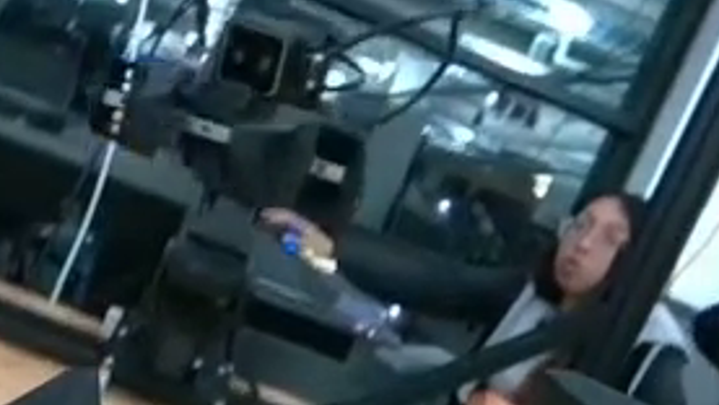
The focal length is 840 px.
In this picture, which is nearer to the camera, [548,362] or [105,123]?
[105,123]

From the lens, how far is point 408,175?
369.4 centimetres

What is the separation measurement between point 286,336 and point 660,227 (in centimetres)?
52.0

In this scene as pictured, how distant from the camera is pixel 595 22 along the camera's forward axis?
3.677m

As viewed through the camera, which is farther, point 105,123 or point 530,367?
point 530,367

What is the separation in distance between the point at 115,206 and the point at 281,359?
30.5 centimetres

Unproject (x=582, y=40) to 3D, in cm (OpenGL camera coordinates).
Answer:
(88.7, 65.4, -368.7)

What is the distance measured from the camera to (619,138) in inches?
146.49

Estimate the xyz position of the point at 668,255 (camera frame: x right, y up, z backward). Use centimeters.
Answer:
(26.7, -4.9, -79.3)

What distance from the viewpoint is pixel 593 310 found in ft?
2.617

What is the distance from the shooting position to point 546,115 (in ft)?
12.170

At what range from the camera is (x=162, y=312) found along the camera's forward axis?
2.473 ft

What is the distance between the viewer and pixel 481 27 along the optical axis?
3.645m

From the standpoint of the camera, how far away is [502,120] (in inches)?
145.69

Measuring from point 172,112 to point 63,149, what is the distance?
1.930 ft

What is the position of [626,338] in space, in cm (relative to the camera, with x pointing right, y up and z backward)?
(23.6, -12.5, -79.8)

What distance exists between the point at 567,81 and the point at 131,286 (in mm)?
2901

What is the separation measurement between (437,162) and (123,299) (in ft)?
8.823

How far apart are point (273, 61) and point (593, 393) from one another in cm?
50.1

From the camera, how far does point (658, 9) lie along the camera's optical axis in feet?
12.089
